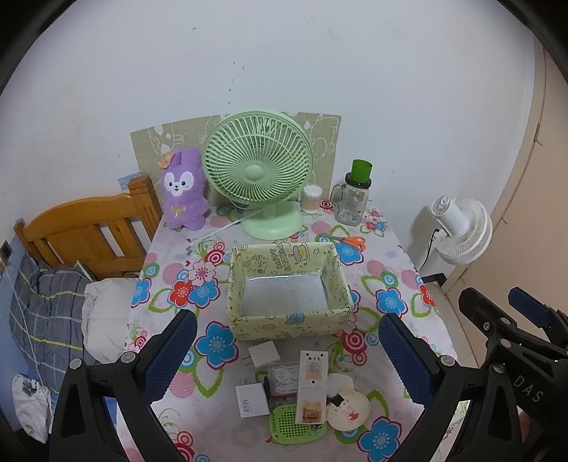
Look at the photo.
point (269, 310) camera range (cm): 41.4
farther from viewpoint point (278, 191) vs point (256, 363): point (278, 191)
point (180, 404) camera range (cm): 27.5
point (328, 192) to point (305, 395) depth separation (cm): 42.9
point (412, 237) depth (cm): 93.9
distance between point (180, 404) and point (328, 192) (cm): 70.2
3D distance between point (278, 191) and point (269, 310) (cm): 23.5
